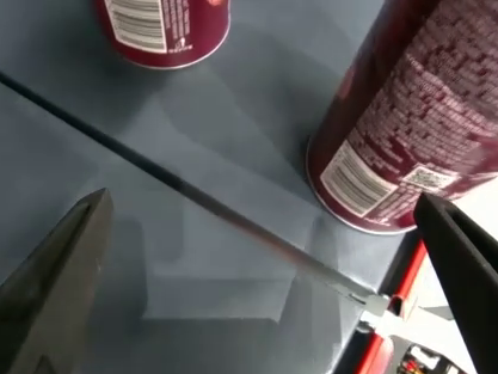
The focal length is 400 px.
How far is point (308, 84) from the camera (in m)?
0.200
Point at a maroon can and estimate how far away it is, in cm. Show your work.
Position in the image: (167, 34)
Edges: (108, 34), (226, 34)
Span in pixels = 226 - 108 = 118 px
Real span ≈ 5.7 cm
Depth = focal length · real span / span in pixels = 400 · 5.7 / 118 = 19.3 cm
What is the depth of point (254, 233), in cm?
17.5
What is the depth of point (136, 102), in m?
0.190
